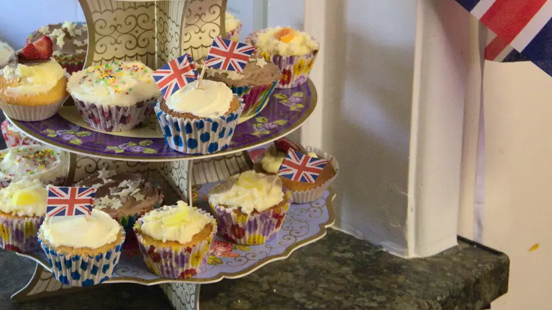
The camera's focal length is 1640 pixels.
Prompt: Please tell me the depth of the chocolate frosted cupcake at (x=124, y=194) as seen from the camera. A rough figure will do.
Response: 124 cm.

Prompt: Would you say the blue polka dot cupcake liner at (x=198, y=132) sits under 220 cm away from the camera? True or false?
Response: True.

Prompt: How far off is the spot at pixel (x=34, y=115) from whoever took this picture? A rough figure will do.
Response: Looks like 122 cm.

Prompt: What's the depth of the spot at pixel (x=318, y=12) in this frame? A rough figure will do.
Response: The depth is 133 cm.

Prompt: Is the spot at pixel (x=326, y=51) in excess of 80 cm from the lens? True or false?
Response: True.

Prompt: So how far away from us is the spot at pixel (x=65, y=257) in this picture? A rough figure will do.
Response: Roughly 117 cm.

